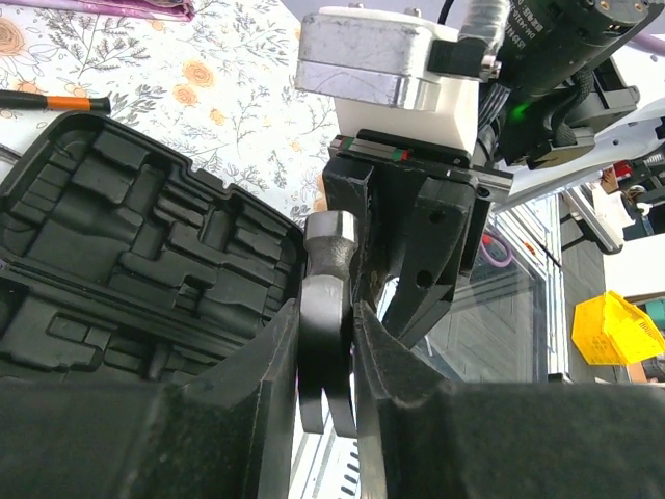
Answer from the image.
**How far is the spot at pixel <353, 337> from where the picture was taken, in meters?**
~0.123 meters

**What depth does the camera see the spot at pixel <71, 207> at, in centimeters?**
~31.7 centimeters

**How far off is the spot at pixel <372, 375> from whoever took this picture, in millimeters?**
~82 millimeters

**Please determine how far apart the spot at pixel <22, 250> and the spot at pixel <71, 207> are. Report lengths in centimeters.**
~4.7 centimeters

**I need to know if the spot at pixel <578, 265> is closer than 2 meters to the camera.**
nope

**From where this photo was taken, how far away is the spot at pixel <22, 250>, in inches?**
~11.4 inches

